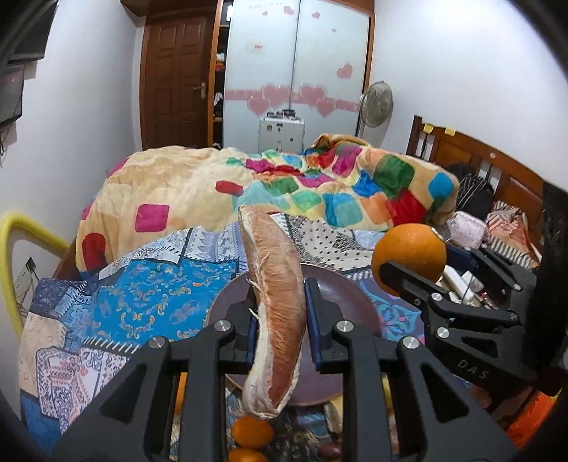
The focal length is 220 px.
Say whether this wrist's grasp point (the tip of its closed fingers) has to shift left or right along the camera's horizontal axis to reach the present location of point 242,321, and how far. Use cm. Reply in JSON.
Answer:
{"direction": "left", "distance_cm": 1.7}

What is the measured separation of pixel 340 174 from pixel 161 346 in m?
0.91

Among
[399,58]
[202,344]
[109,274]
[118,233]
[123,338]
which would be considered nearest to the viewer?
[202,344]

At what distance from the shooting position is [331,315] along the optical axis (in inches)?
3.45

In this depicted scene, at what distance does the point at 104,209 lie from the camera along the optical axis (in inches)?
18.00

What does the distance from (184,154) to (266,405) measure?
920 mm

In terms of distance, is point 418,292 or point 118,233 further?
point 118,233

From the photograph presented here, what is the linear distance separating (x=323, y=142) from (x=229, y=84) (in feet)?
3.91

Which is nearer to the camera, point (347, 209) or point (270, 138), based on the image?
point (347, 209)

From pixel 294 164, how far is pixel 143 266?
82.4 centimetres

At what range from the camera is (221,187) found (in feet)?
1.92

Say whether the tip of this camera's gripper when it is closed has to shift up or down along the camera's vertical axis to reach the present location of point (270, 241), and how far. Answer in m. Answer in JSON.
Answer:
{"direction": "up", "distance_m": 0.028}

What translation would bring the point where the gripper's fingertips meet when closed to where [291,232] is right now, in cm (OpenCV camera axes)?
(1.5, -2.9, 31.4)

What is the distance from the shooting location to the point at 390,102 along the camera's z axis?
4.879 ft

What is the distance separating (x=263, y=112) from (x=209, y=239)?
173.2cm

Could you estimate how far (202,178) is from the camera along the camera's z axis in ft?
2.06

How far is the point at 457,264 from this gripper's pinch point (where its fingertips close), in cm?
14.6

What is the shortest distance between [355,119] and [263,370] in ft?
7.84

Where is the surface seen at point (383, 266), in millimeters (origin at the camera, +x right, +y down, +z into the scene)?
(68, 26, 139)

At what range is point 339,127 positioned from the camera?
2.01 meters

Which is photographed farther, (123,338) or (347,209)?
(347,209)

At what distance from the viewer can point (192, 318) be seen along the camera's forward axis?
9.20 inches

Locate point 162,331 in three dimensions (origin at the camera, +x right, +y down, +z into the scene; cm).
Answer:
(-14.7, 12.2, 21.0)

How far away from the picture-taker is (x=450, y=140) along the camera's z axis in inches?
41.94

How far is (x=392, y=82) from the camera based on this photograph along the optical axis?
4.879 feet

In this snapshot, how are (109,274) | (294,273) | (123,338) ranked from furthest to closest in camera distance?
(109,274), (123,338), (294,273)

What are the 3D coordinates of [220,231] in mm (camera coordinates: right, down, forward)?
(-142, 5, 471)
